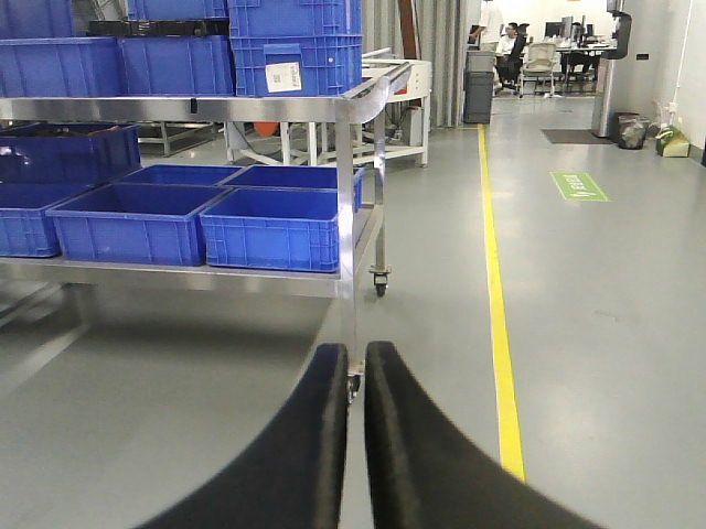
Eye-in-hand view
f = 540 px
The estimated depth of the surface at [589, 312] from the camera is 2103 mm.
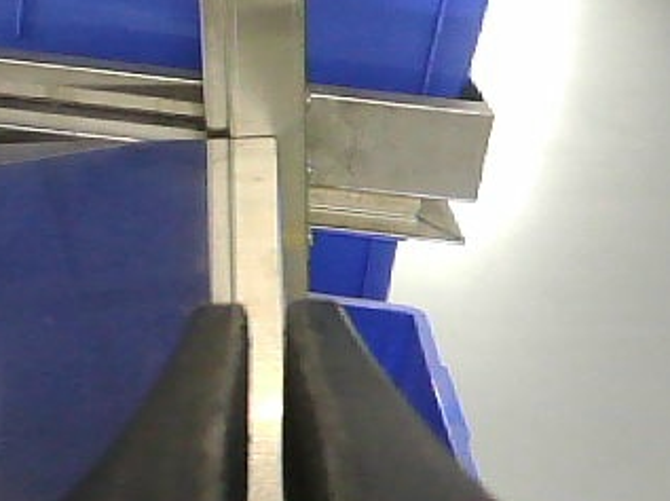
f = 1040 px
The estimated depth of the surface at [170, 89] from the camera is 678 mm.
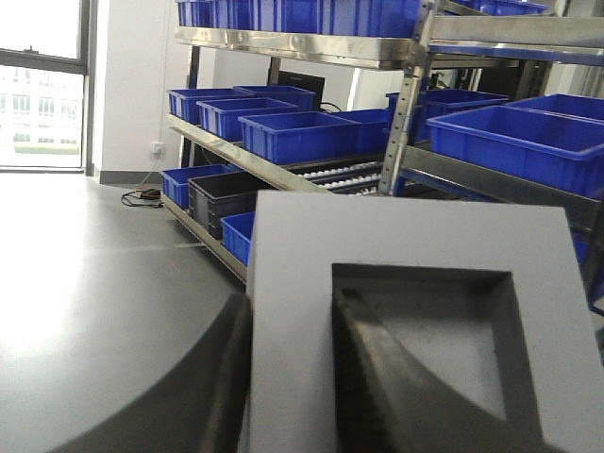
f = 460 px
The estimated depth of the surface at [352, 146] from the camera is 2180 mm.
